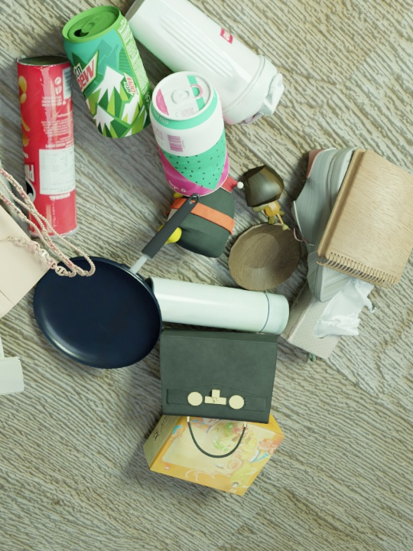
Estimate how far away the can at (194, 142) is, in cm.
90.9
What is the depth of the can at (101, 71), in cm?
87.5
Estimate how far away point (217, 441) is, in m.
1.175
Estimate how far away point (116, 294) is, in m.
0.998
